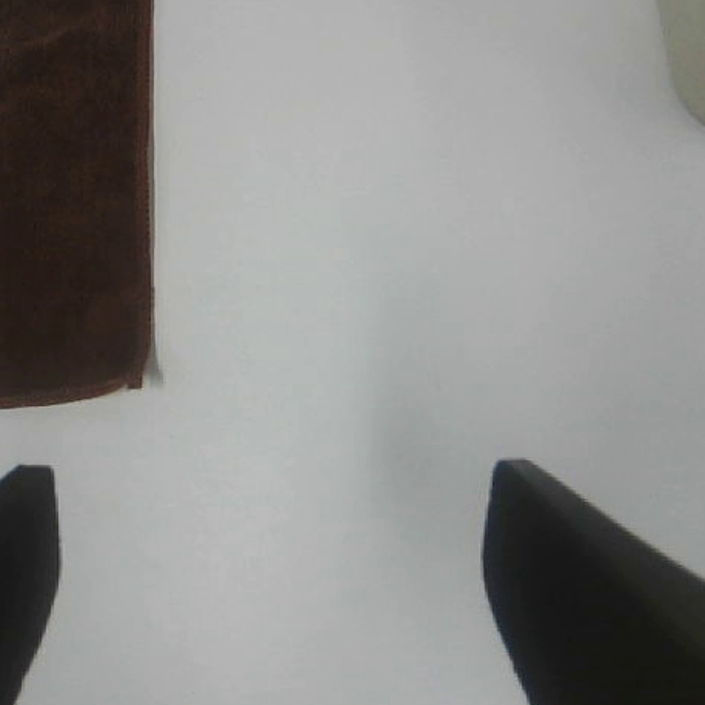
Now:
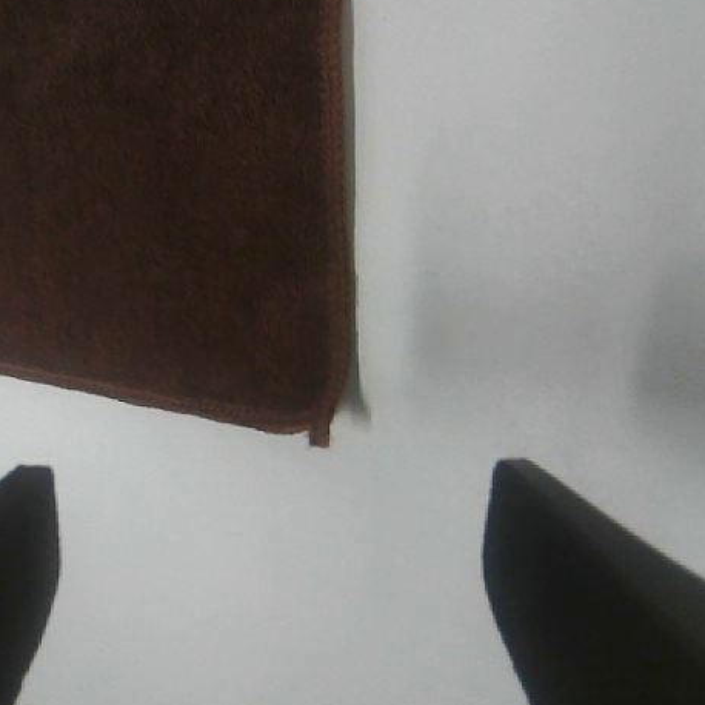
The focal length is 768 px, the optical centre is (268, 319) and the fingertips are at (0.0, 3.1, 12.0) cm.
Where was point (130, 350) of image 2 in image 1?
out of view
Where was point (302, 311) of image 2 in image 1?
[118, 311]
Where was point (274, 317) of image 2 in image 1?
[96, 319]
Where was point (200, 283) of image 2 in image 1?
[33, 305]
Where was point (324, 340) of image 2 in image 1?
[133, 329]
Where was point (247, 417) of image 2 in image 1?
[69, 396]
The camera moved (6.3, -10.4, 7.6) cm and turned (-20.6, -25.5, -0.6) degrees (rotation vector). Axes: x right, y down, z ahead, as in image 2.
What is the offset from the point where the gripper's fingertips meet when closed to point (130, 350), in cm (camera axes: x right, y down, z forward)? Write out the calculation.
Match in image 1: out of view, so can't triangulate
Estimated depth ≈ 23.3 cm
Right of the camera = (x - centre x) · depth / focal length = (130 - 268) · 23.3 / 768 = -4.2 cm
Down from the camera = (y - centre y) · depth / focal length = (350 - 319) · 23.3 / 768 = 0.9 cm
Offset = (right, down, depth) - fingertips = (-4.2, 0.9, 23.3) - (0.0, 3.1, 12.0) = (-4.2, -2.2, 11.3) cm
Between the fingers? no
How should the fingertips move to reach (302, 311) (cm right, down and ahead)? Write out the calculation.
Match in image 1: (118, 311)
Lens distortion: small
Without the rotation = (118, 311) rotated by (20.6, 25.5, 0.6) degrees = (473, 14)
Disparity in y = 14 - 311 = -297 px
Pixels from centre = 14 - 319 = -305 px
Depth = (focal length · move down - pixels from centre · move ahead) / disparity = (768 · (-10.4) - (-305) · 7.6) / (-297) = (-7987.2 - (-2318)) / (-297) = -5669.2 / (-297) = 19.1 cm
Right of the camera = (x - centre x) · depth / focal length = (302 - 268) · 19.1 / 768 = 0.8 cm
Down from the camera = (y - centre y) · depth / focal length = (311 - 319) · 19.1 / 768 = -0.2 cm
Offset = (right, down, depth) - fingertips = (0.8, -0.2, 19.1) - (0.0, 3.1, 12.0) = (0.8, -3.3, 7.1) cm
Between the fingers? no
